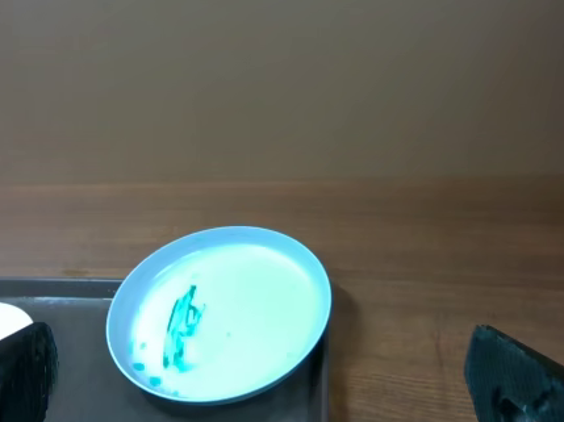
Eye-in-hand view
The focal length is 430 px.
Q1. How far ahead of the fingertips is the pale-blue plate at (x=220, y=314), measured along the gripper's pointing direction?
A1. approx. 8.2in

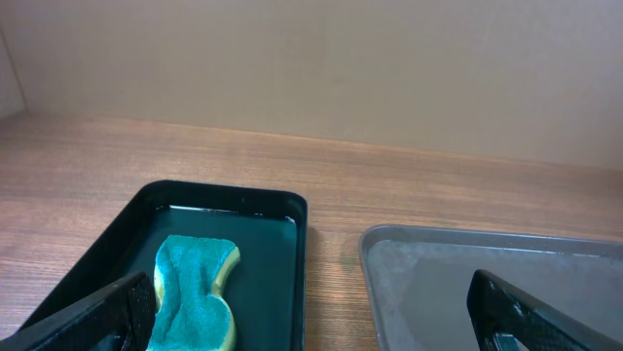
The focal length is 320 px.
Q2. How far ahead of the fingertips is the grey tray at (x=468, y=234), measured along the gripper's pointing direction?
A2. approx. 9.6in

